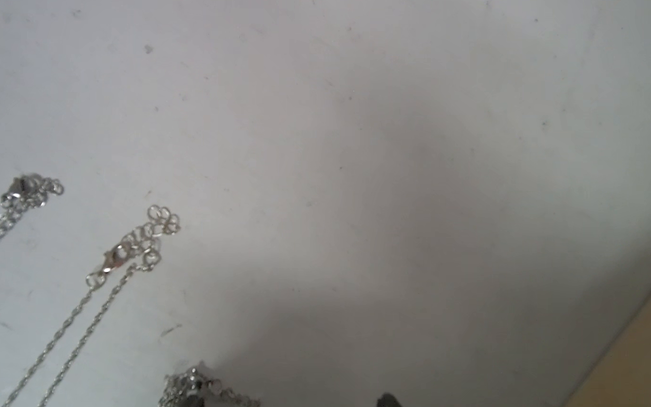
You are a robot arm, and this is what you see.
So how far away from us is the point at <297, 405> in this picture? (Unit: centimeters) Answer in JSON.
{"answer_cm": 10.0}
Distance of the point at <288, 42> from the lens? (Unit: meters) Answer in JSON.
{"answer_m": 0.127}
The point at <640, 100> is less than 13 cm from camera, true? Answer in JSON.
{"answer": false}
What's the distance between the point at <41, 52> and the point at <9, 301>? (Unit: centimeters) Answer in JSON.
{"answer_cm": 7.5}
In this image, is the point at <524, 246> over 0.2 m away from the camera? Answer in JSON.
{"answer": false}
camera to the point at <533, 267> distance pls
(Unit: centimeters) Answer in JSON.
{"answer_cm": 13.7}
